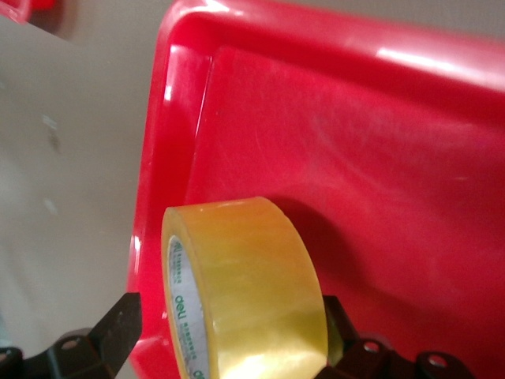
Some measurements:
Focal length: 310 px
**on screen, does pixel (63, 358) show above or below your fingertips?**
below

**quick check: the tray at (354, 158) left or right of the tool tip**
right

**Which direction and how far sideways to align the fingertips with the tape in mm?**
right by 10mm

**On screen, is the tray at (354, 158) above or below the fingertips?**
above

